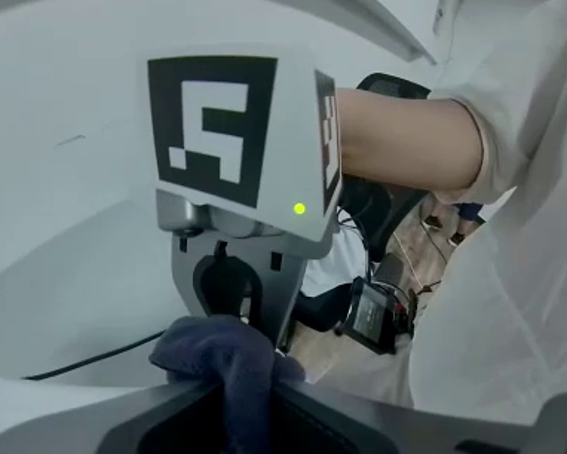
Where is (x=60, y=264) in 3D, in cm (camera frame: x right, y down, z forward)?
(-54.3, 6.8, 38.1)

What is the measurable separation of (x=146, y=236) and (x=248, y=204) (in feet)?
1.757

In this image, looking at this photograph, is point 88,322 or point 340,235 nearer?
point 88,322

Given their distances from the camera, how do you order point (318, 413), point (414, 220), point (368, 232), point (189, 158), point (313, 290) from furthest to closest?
point (414, 220), point (368, 232), point (313, 290), point (189, 158), point (318, 413)

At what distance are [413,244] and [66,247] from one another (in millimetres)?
2289

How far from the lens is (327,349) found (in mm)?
1030

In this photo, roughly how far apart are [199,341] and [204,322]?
1.1 cm

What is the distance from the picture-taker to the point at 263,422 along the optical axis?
7.5 cm

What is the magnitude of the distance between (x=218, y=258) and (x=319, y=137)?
0.104 m

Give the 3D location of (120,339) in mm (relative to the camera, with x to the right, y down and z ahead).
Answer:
(-302, 202, 313)

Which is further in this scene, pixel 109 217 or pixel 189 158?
pixel 109 217

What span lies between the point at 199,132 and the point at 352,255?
0.879 m

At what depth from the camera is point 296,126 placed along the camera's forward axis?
7.0 centimetres

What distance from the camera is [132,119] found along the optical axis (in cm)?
51.2

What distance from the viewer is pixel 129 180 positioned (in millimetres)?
581

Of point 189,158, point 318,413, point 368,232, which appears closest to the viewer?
point 318,413

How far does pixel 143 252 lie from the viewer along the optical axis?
468mm

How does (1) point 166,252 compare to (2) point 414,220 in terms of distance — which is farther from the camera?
(2) point 414,220

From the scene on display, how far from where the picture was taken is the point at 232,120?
75 millimetres

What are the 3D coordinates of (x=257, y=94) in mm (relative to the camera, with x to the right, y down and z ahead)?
(-7, -43, 68)

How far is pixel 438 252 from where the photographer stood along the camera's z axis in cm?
189.7

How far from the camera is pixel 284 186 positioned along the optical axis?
0.264 ft

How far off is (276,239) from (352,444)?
0.323 feet
